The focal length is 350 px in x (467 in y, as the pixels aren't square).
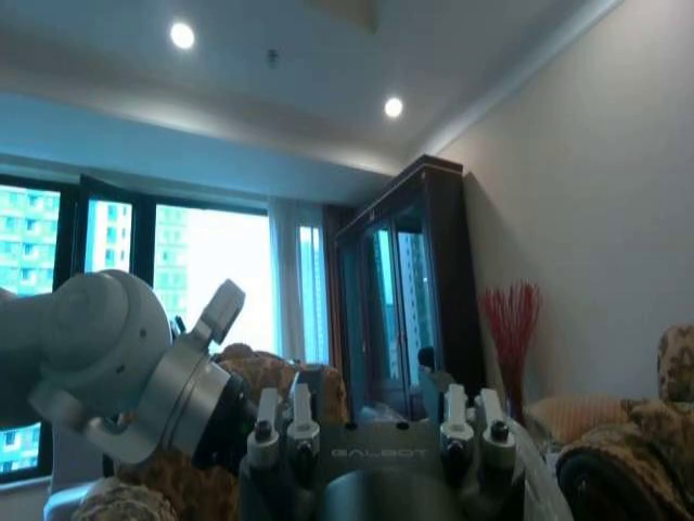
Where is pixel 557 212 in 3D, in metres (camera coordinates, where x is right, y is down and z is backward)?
(1.276, -0.248, -2.152)

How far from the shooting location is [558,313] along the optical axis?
2118 mm

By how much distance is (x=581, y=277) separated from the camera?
2.013 metres

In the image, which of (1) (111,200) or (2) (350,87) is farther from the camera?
(1) (111,200)

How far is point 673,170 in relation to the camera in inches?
65.52

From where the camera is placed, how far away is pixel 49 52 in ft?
6.675

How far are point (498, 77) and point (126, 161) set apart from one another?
2.800 m

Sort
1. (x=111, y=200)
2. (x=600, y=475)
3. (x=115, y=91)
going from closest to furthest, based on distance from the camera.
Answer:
(x=600, y=475)
(x=115, y=91)
(x=111, y=200)

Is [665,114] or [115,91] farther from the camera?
[115,91]

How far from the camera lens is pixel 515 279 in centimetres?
239.0

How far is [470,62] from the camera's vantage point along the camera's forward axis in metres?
2.505

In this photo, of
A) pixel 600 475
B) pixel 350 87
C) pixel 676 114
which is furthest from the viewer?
pixel 350 87

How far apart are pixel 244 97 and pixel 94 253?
5.102 ft

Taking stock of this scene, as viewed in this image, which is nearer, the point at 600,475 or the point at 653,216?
the point at 600,475

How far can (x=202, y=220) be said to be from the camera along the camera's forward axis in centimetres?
342.0

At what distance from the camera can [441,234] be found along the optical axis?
2586mm

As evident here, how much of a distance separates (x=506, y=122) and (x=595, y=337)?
1.236 metres

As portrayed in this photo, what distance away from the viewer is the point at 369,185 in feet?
11.516

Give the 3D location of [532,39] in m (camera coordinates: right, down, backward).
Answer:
(1.199, -1.116, -2.296)

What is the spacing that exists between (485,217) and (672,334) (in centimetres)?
133.9

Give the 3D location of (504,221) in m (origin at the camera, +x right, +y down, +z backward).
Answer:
(1.094, -0.235, -2.490)

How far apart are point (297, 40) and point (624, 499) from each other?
2270mm

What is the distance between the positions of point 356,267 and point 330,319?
65.4 cm
